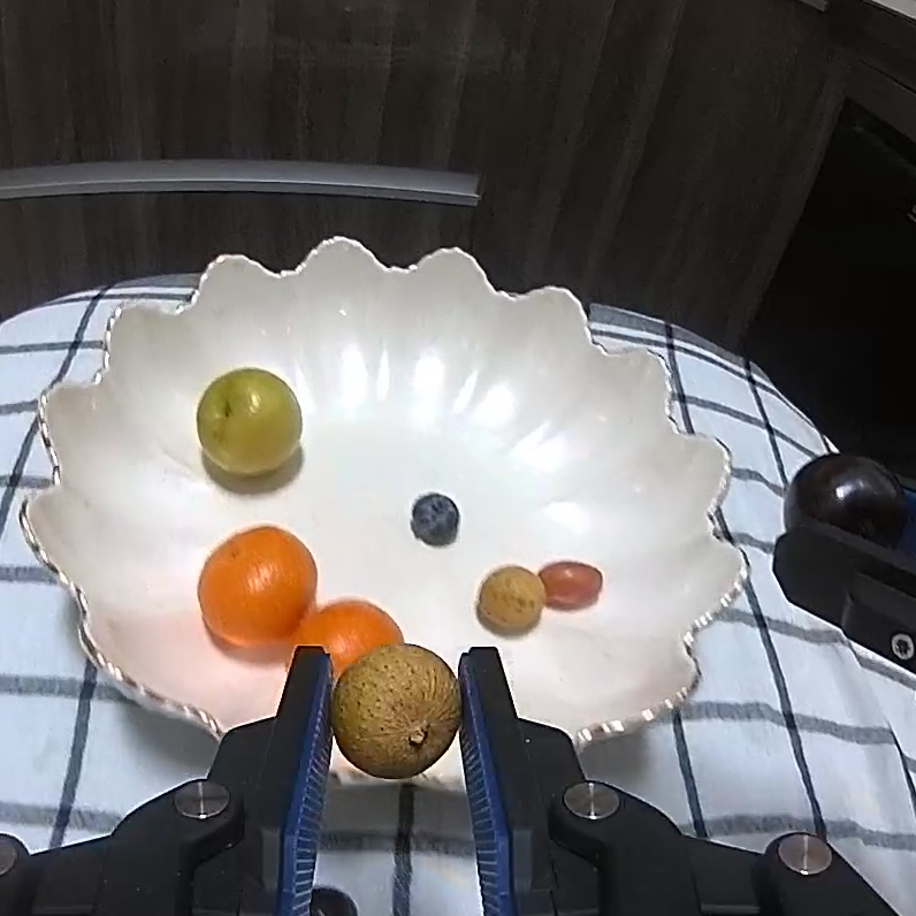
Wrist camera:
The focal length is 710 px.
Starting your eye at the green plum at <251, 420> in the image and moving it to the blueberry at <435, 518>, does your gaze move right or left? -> right
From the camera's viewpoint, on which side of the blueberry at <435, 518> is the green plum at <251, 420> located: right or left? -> left
